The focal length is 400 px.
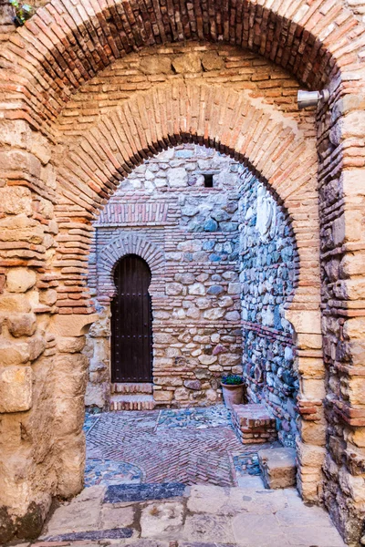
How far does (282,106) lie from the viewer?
3438 millimetres

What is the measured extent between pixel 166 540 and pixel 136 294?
500 cm

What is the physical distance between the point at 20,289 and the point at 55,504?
184 cm

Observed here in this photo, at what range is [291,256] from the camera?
458 centimetres

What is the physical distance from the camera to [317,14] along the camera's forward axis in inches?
112

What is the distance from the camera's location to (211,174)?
24.1ft

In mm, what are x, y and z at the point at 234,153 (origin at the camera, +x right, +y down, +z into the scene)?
(467, -1068, 3527)

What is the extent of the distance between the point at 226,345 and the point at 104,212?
3.31 m

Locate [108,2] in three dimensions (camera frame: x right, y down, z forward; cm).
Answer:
(-56, -204, 298)

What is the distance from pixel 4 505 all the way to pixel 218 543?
1542 mm

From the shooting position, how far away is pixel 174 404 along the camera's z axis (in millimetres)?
7133

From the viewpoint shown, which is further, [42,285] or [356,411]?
[42,285]

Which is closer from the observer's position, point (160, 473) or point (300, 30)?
point (300, 30)

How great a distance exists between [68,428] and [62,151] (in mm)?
2445

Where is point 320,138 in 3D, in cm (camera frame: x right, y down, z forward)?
(113, -111, 325)

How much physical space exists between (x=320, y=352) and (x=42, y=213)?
2.58 metres

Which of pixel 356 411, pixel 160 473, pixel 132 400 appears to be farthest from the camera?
pixel 132 400

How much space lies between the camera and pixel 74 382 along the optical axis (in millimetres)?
3465

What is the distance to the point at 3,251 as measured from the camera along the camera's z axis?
298cm

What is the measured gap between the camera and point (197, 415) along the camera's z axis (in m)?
6.70

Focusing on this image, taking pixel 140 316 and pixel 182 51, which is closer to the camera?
pixel 182 51

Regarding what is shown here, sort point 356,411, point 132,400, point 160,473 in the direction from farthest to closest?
point 132,400 → point 160,473 → point 356,411

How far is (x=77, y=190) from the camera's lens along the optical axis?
140 inches
